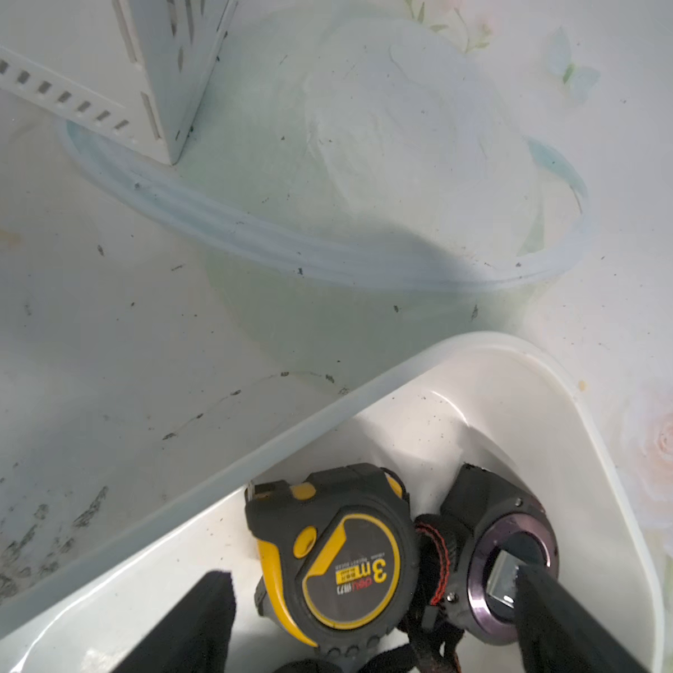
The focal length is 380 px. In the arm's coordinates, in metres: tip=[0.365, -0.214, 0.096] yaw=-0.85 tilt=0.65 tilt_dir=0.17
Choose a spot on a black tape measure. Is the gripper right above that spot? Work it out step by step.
Black tape measure: at (331, 526)
Spot straight below the gripper: (324, 514)
Error right in the image ≈ 0.002 m
Error up in the image ≈ -0.004 m
Image right, in the arm's axes = (cos(yaw), sin(yaw)) = (cos(-0.85), sin(-0.85)) = (0.660, -0.751)
Image up, in the arm's axes = (-sin(yaw), cos(yaw)) = (0.751, 0.660)
Move = error right · image right + error up · image up = 0.002 · (0.660, -0.751) + (-0.004) · (0.751, 0.660) = (-0.002, -0.004) m
Target = tip + move = (0.365, -0.214) + (-0.002, -0.004) = (0.363, -0.218) m
Length of the move = √((-0.002)² + (-0.004)²) = 0.004 m
Lined up (within 0.02 m)? 0.004 < 0.02, so yes
